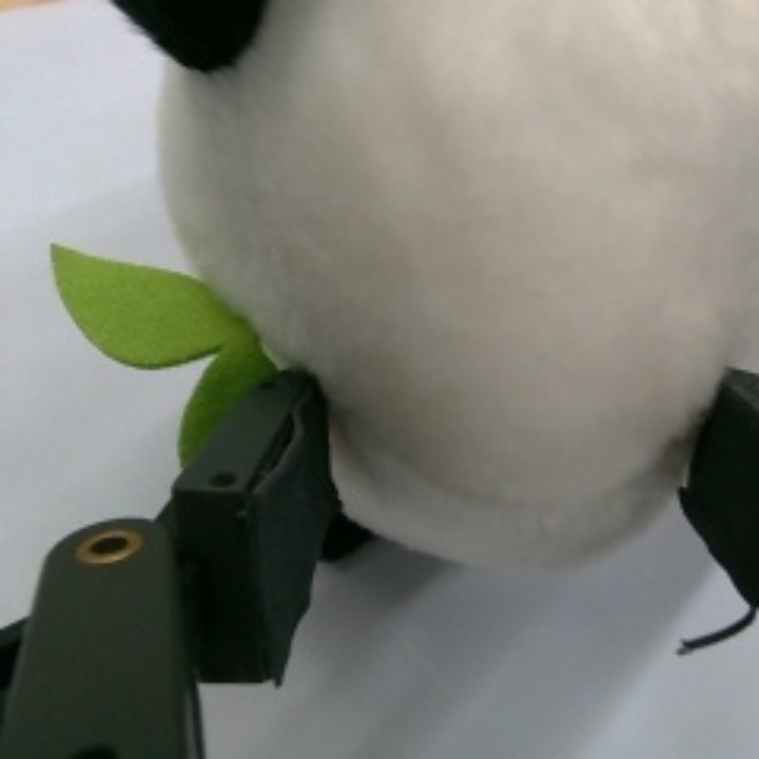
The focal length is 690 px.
If this shot were printed on clear film and looked at from the back, would the felt green leaf at column 153, row 317 appear on the left or right of the panda plush toy at column 532, row 207?

Right.

A tray lid slides in from the camera's right side. Which is hidden last: the felt green leaf at column 153, row 317 or the panda plush toy at column 532, row 207?

The felt green leaf.

